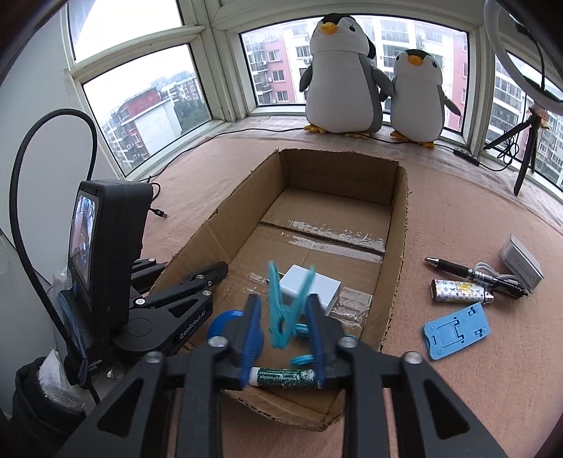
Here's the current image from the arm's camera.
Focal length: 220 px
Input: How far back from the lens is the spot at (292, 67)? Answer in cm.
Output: 48.3 cm.
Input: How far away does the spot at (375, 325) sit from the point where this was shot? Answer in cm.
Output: 13.3 cm.
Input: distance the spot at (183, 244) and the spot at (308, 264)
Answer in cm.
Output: 17.5 cm.
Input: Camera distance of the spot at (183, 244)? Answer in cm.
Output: 28.0 cm.
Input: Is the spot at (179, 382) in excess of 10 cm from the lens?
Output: No.
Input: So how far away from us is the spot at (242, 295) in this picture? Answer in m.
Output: 0.209 m.
